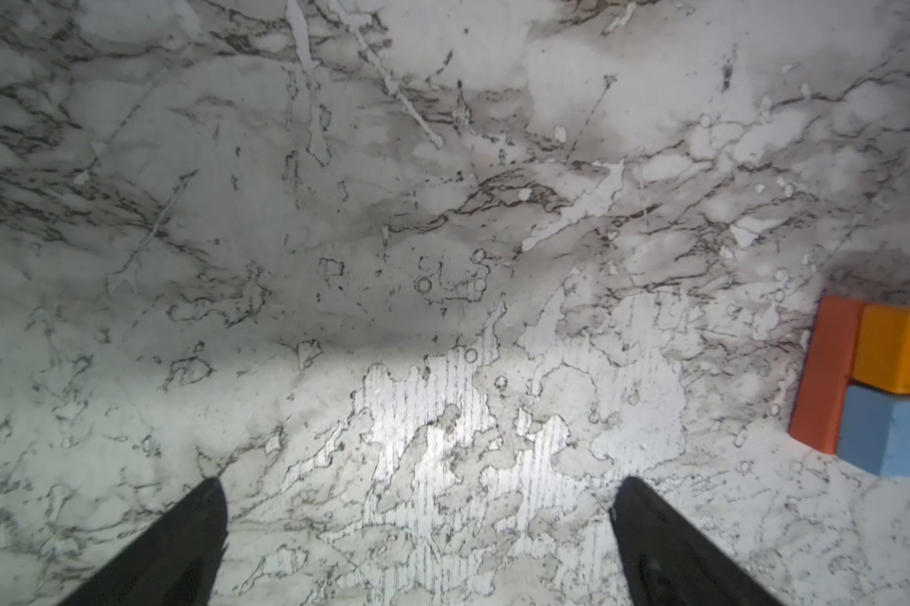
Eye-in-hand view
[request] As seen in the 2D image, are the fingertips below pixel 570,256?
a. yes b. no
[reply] a
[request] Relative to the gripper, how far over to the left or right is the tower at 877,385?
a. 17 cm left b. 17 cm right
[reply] b
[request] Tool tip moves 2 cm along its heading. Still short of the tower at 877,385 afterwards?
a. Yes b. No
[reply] a
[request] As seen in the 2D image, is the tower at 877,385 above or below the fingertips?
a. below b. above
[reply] b
